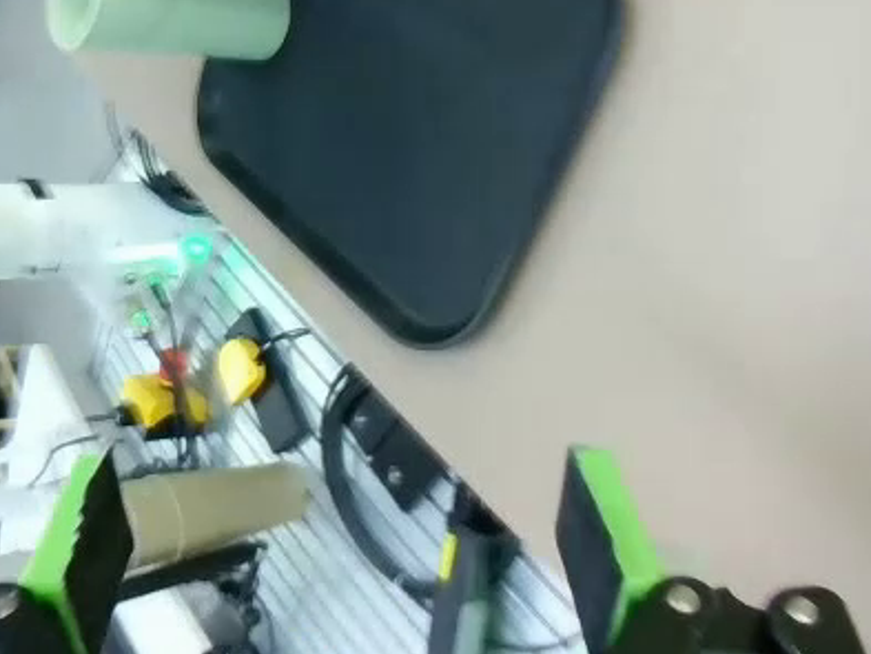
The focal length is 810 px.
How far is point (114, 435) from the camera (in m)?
1.073
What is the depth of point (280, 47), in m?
0.586
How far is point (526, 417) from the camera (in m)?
0.427
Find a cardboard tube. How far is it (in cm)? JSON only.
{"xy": [193, 513], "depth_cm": 71.8}
